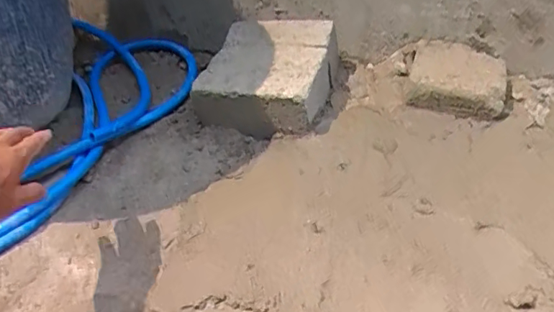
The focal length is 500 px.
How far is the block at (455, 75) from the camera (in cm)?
85.1
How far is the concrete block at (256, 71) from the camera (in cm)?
88.6
